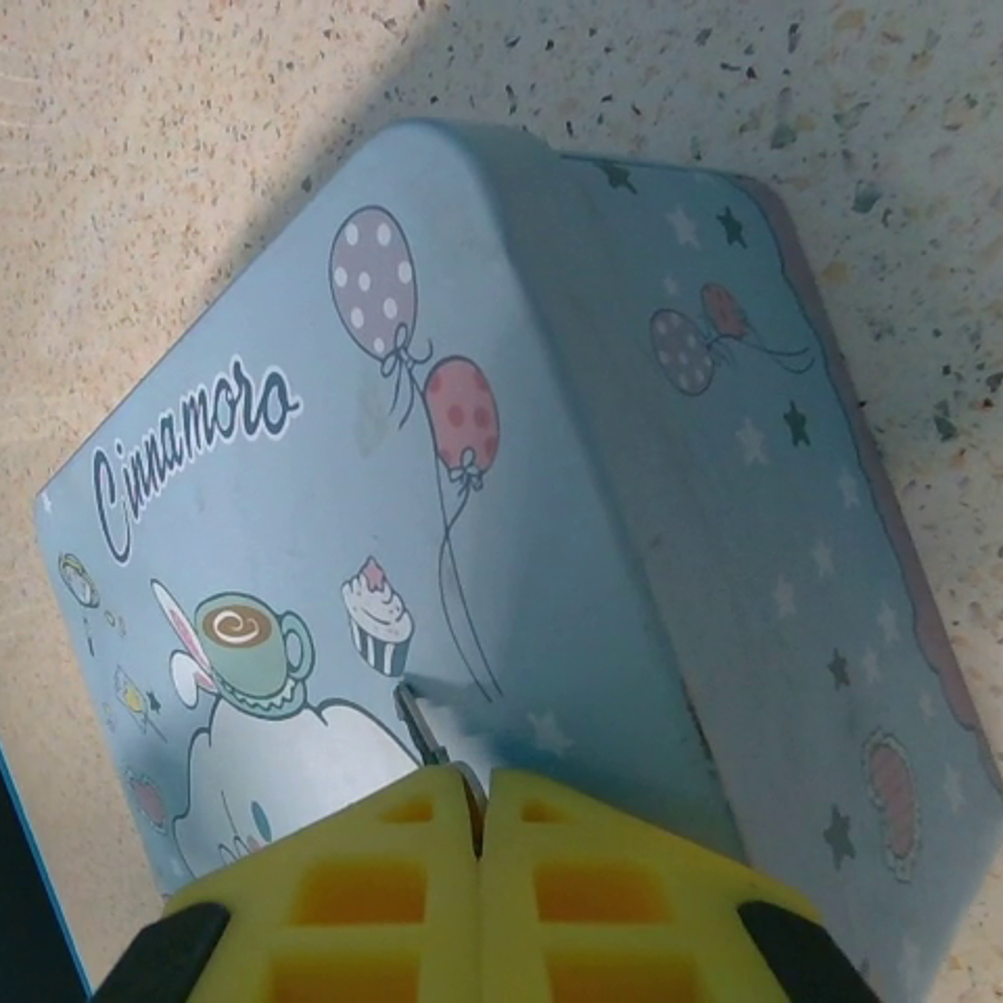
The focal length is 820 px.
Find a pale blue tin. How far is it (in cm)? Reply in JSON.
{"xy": [634, 525], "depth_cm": 7.9}
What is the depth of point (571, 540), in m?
0.081
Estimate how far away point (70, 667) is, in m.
0.464
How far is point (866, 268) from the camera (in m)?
0.127
